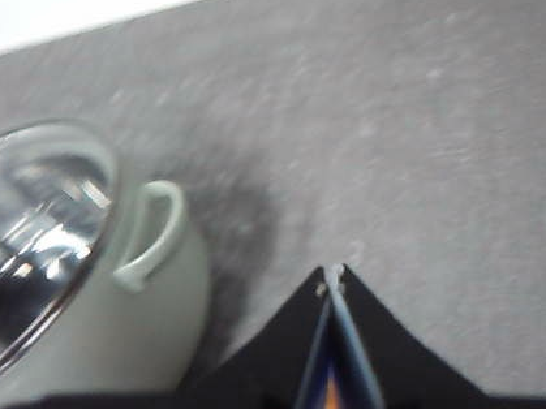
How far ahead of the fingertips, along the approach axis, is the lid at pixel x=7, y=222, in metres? That'd be 0.295 m.
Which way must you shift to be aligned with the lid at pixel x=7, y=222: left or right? That's left.
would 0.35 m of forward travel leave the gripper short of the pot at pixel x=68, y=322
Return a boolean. false
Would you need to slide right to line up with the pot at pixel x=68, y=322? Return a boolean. false
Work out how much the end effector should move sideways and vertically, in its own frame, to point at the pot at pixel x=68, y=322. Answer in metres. Aligning the claw with the pot at pixel x=68, y=322 in the gripper frame takes 0.144 m to the left and 0.124 m down.
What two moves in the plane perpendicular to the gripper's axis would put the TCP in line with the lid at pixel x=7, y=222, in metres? Move 0.250 m to the left and 0.132 m down.
